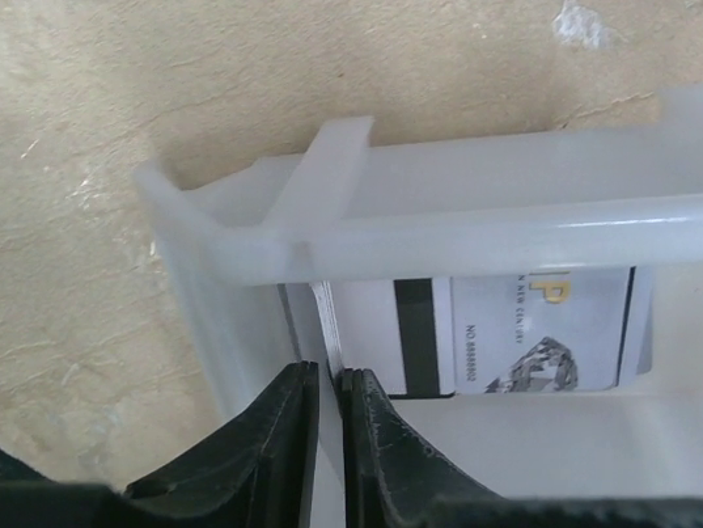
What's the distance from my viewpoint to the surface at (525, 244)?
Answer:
9.9 centimetres.
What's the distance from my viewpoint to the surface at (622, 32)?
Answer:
18.9 centimetres.
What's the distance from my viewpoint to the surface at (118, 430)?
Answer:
21.3 centimetres.
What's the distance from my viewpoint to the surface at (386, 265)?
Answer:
10.4 centimetres.
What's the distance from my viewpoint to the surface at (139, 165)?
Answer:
17.2 centimetres.
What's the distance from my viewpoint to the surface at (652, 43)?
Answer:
19.4 centimetres.
